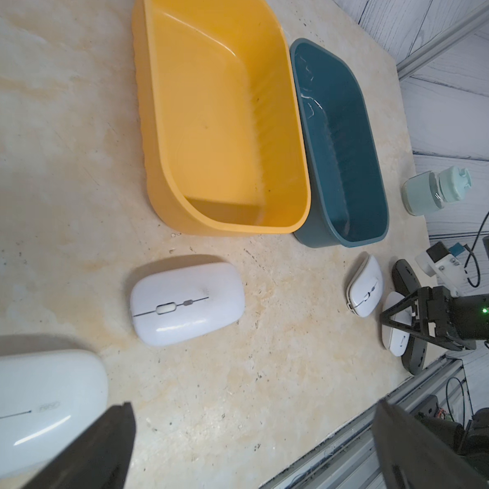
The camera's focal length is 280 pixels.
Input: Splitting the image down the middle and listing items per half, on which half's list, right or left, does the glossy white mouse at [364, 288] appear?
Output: Right.
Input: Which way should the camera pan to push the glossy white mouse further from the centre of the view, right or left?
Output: Left.
